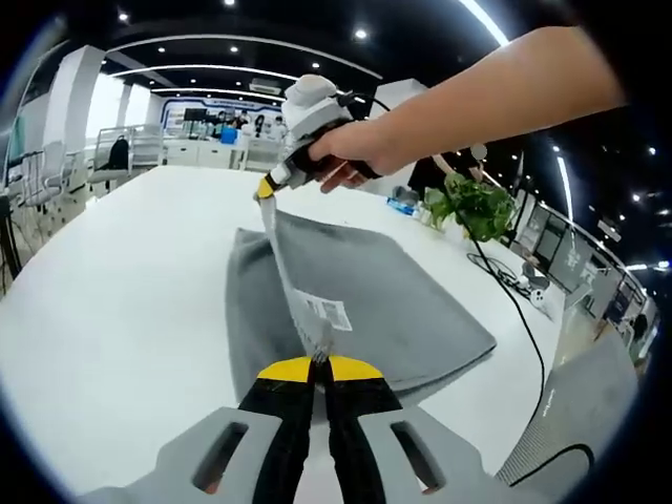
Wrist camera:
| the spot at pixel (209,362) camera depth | 15.3cm |
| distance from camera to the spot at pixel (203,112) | 398.9cm |
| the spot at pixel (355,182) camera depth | 28.5cm |
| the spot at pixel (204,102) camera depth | 444.8cm |
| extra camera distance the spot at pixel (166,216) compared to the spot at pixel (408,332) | 10.1cm |
